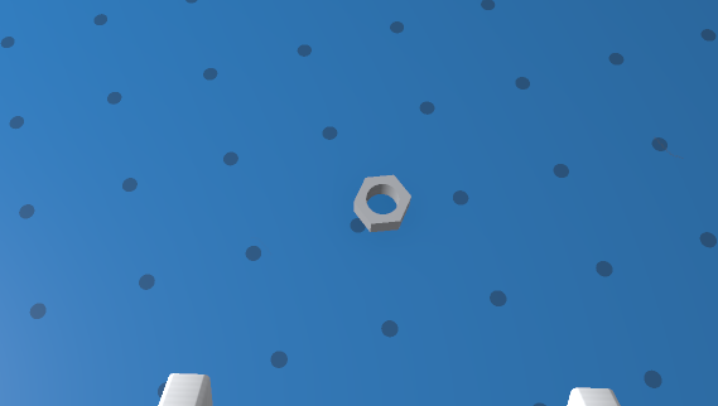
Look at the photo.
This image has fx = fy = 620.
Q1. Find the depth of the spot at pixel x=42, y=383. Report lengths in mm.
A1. Somewhere near 185 mm.

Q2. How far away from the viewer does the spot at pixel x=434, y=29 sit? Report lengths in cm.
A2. 23.4 cm or so.

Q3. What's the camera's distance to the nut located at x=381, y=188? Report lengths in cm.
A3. 20.5 cm from the camera.

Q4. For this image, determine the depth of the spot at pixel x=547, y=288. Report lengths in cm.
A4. Looks like 19.8 cm.

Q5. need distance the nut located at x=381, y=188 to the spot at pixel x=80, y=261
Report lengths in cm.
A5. Approximately 10.2 cm.

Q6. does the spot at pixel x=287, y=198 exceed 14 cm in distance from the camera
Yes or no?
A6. yes

